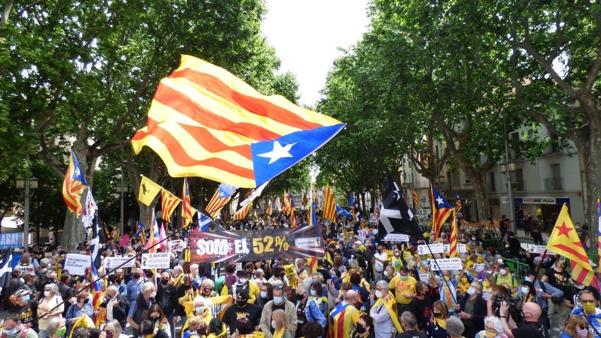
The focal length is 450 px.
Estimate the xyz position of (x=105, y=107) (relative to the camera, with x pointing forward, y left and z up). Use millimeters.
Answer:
(20500, 8939, 2800)

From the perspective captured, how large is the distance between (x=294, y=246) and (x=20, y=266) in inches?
354

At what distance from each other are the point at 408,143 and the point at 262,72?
13763 millimetres

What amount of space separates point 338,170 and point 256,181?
155ft

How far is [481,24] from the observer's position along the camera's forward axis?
589 inches

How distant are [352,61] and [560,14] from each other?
609 inches

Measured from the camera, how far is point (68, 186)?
1090 cm

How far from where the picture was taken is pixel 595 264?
41.7 feet

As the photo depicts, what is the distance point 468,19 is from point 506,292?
440 inches

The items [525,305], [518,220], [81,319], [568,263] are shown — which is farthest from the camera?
[518,220]

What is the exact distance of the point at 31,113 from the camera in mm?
16641

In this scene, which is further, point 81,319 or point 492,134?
point 492,134

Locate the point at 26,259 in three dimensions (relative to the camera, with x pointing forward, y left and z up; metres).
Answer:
(12.29, 7.52, -2.48)

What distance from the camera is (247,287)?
7.66m

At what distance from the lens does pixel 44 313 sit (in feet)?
23.8

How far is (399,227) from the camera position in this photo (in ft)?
28.8

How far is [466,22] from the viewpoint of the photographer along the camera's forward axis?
49.9 feet

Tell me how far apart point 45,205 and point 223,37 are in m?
22.4

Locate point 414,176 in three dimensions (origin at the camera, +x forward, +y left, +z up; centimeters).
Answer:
(6444, -1641, -101)

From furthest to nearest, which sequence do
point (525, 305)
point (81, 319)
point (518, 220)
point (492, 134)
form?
1. point (518, 220)
2. point (492, 134)
3. point (81, 319)
4. point (525, 305)

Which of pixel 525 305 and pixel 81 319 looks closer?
pixel 525 305

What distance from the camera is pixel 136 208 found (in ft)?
152

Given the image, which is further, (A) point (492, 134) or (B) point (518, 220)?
(B) point (518, 220)
